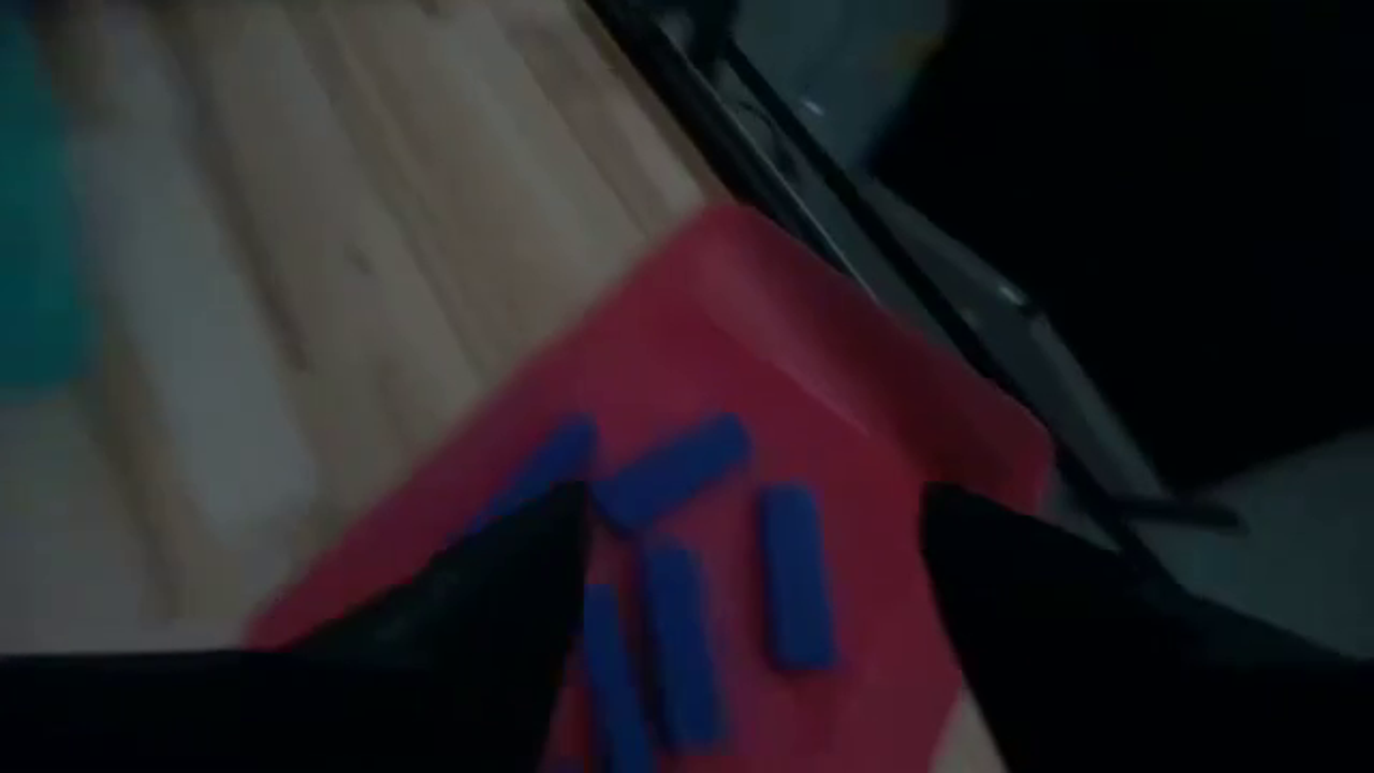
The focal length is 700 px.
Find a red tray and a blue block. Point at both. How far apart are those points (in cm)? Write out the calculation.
Red tray: pixel (737, 331), depth ≈ 35.7 cm
Blue block: pixel (795, 555), depth ≈ 29.4 cm
Gap in the image plane ≈ 10.1 cm
Depth gap = 35.7 − 29.4 = 6.3 cm
Straight-line distance = √(gap in the image plane² + depth gap²) = √(10.1² + 6.3²) = 11.9 cm
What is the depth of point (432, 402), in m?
0.299
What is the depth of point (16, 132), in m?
0.304
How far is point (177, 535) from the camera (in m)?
0.248
